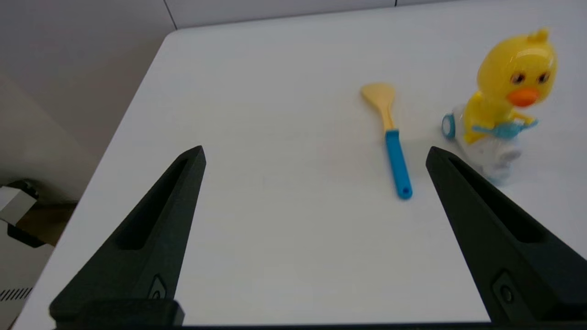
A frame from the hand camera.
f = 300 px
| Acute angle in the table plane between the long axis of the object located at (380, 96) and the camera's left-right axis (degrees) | 86 |
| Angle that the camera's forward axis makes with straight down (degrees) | 38 |
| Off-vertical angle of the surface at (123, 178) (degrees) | 90 |
